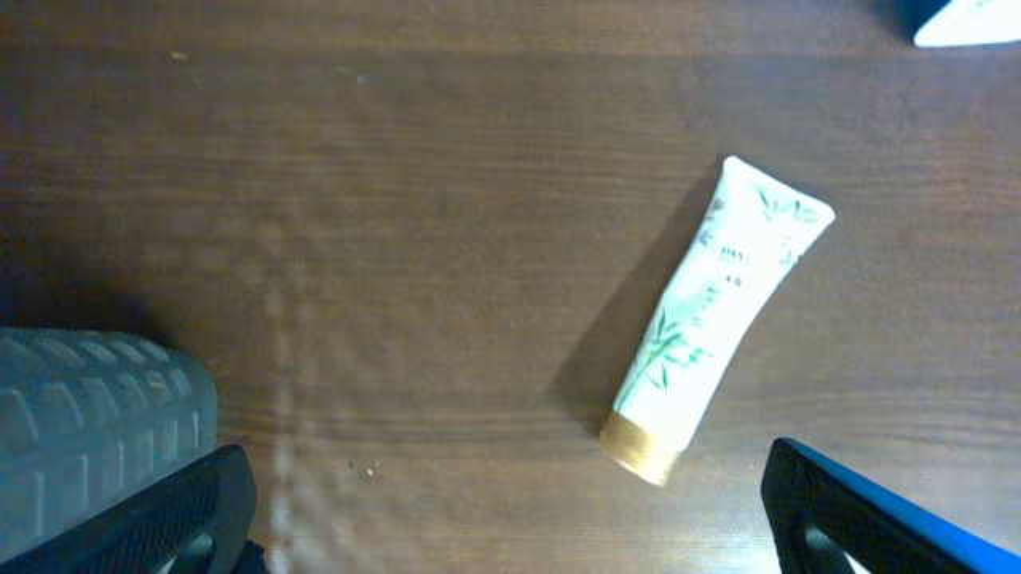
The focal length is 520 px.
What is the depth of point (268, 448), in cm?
35.0
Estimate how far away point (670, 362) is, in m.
0.32
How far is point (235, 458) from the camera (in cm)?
9.2
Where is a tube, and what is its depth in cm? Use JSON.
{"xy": [763, 222], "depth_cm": 33.3}
